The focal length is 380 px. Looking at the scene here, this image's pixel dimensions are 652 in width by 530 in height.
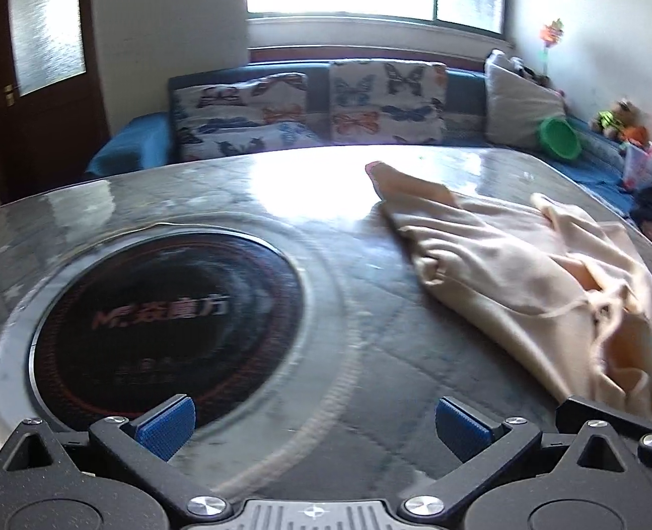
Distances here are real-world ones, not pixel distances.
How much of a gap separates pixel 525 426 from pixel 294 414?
0.452 feet

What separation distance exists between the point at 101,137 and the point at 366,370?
2.013 metres

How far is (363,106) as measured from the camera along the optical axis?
1.524 meters

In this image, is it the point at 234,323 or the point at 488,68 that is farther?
the point at 488,68

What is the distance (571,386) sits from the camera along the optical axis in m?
0.199

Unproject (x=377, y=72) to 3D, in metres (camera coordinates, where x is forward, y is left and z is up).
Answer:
(1.477, -0.228, 0.852)

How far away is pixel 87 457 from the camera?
0.237ft

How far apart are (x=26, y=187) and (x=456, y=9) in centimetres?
305.3

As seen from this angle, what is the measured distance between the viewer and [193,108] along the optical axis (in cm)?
138.1

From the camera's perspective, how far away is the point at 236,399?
207 millimetres

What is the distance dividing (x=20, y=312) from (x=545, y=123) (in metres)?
2.086

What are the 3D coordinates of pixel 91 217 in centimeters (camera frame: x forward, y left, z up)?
(41.9, 30.5, 7.1)

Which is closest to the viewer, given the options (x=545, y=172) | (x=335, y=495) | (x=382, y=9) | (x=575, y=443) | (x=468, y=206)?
(x=575, y=443)

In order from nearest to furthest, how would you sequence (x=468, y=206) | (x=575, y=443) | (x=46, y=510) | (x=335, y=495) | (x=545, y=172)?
(x=46, y=510) < (x=575, y=443) < (x=335, y=495) < (x=468, y=206) < (x=545, y=172)

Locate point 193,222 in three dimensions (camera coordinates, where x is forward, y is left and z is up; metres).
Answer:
(0.384, 0.142, 0.047)

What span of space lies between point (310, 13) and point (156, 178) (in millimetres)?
2179

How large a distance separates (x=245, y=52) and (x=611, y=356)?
179.1 cm

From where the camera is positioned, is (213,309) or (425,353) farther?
(213,309)

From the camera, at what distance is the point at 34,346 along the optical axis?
0.778ft

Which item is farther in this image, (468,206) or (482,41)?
(482,41)

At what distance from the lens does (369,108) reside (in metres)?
1.532

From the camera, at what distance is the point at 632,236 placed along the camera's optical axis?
35.9cm

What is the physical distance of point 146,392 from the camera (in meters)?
0.210
